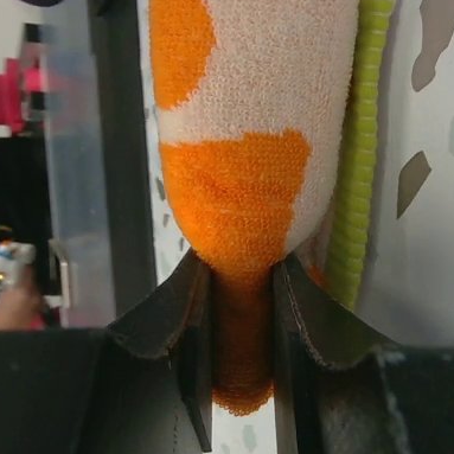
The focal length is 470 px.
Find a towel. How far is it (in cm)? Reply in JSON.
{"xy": [254, 0], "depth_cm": 9.9}
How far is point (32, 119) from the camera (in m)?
0.80
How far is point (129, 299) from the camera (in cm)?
37.0
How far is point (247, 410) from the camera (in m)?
0.13
